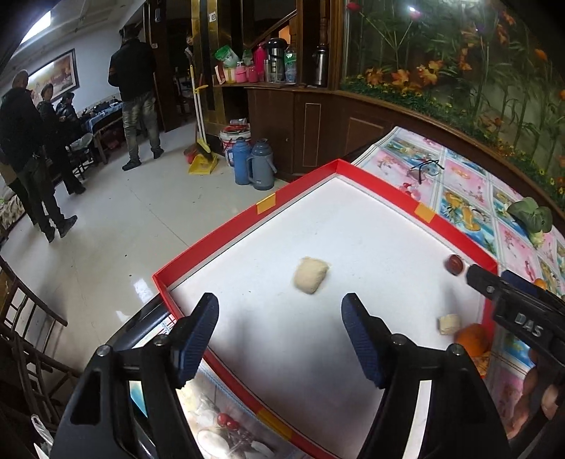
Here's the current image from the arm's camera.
Input: Report the depth value at the pale cube at (x=449, y=323). (Use "N/A" if it's out of view.)
Output: Roughly 13.3 cm.
Input: distance camera the spot at pixel (x=374, y=103)
Output: Roughly 99.5 cm.
Input: I'm wondering how far the spot at pixel (x=338, y=85) is from the spot at pixel (x=126, y=122).
Output: Roughly 203.4 cm.
Input: Can you see a red-rimmed tray? Reply YES or NO.
Output: YES.
